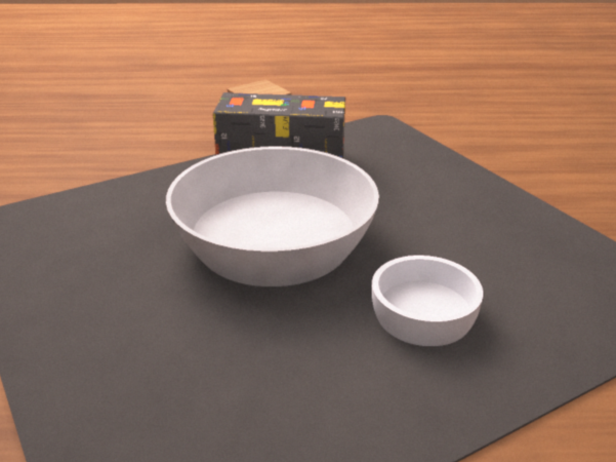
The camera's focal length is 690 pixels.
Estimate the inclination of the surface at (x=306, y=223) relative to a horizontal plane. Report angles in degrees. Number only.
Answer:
0
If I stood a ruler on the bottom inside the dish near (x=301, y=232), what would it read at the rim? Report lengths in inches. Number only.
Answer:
1.1
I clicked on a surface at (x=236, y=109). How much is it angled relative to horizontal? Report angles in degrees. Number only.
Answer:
2
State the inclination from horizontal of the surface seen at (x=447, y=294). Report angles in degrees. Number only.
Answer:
1
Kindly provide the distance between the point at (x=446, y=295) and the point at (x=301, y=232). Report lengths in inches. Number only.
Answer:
4.1
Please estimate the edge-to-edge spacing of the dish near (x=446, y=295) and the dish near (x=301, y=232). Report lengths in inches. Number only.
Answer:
0.9
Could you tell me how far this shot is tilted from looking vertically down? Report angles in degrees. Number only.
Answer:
58
